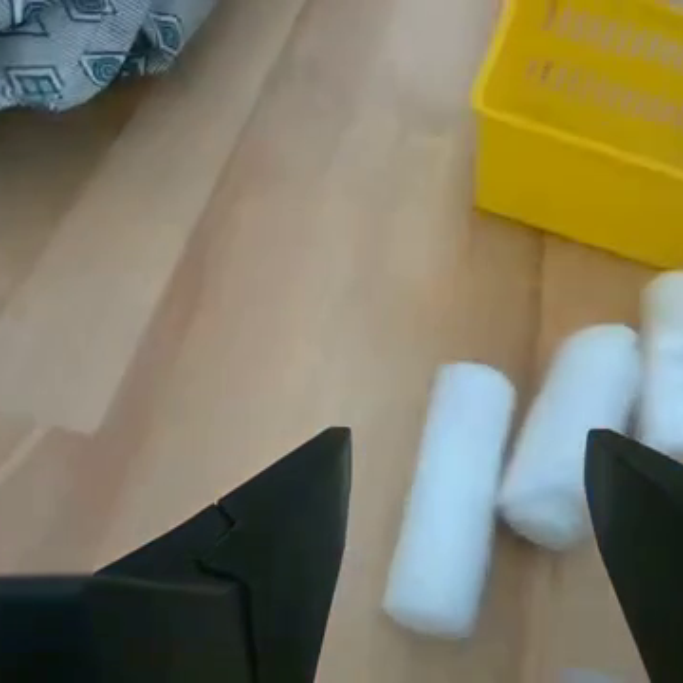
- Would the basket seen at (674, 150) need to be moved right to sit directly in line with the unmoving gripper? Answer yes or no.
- No
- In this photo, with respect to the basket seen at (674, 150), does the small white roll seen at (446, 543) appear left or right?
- Left
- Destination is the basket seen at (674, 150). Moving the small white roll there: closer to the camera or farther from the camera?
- Farther
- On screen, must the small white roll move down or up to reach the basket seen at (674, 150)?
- Up
